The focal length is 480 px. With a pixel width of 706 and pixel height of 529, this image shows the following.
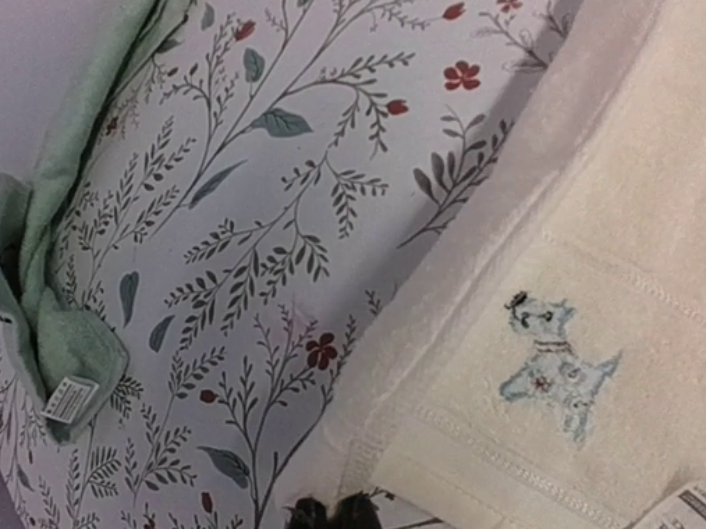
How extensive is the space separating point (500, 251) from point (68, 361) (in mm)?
245

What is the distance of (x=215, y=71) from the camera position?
0.868 ft

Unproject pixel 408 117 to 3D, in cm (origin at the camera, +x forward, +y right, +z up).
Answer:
(19.3, 2.4, 6.2)

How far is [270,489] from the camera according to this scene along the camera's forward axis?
179 mm

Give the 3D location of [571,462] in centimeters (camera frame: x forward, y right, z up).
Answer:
(13.1, 7.0, -6.2)

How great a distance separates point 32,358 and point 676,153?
34.2cm

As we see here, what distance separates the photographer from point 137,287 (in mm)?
248

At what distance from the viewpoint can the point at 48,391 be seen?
24.5 cm

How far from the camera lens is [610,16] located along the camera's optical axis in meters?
0.157

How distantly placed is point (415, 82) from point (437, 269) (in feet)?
0.283

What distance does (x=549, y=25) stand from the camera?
17.3cm

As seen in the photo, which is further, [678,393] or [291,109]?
[291,109]

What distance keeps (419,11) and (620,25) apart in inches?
3.71

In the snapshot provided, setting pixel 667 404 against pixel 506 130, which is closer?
pixel 667 404

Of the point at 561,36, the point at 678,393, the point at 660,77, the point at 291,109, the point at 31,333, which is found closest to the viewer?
the point at 678,393

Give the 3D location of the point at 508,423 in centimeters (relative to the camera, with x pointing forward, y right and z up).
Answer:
(14.3, 5.1, -5.1)

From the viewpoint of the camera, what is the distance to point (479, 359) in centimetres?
15.3

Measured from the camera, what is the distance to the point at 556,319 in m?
0.144

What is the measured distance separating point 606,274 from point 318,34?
0.605 feet

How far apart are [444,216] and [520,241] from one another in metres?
0.031

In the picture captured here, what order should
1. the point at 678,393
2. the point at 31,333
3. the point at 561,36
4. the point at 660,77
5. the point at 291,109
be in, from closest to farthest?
the point at 678,393 → the point at 660,77 → the point at 561,36 → the point at 291,109 → the point at 31,333

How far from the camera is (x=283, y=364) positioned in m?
0.191

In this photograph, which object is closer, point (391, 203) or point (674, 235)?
point (674, 235)
